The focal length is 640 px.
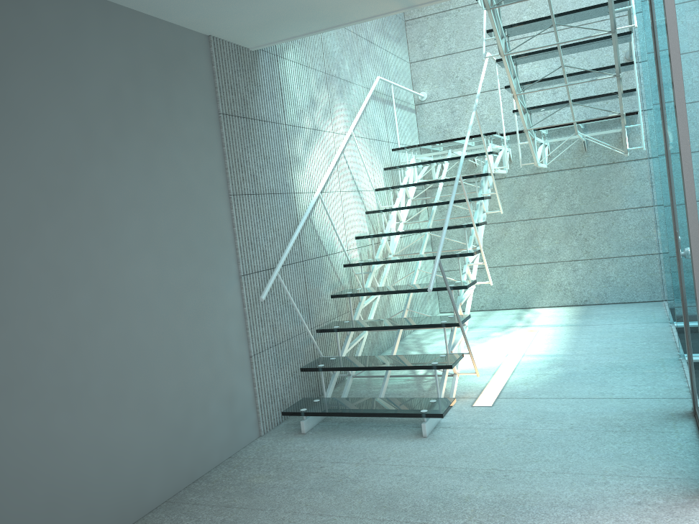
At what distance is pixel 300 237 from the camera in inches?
148

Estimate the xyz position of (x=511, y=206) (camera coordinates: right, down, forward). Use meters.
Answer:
(1.48, -0.51, 5.80)

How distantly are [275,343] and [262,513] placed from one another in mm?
1156

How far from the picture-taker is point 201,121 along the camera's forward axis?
299cm

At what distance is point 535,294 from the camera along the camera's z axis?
19.1 ft

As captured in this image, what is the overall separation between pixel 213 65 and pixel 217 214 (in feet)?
2.44

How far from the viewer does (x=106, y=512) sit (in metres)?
2.31

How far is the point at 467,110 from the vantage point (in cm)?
585

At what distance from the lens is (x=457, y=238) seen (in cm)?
604

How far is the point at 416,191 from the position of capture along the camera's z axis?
5.88m

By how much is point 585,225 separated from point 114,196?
14.1 feet

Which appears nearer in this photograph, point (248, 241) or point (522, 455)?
point (522, 455)

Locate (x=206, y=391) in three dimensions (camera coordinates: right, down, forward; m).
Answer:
(-0.64, 0.57, 2.87)

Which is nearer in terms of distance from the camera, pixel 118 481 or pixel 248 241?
pixel 118 481

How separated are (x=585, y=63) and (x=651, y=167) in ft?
4.16

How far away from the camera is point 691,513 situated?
198cm

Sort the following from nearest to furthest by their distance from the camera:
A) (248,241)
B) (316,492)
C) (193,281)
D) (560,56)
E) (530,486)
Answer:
(530,486) < (316,492) < (193,281) < (248,241) < (560,56)

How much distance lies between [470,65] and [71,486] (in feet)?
16.0

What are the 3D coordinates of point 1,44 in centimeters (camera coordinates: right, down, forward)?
(-113, -71, 205)

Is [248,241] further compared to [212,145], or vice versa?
[248,241]

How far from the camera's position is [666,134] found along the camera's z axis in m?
2.64

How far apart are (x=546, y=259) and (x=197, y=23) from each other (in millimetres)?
3917

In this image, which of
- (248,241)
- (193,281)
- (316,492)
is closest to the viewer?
(316,492)
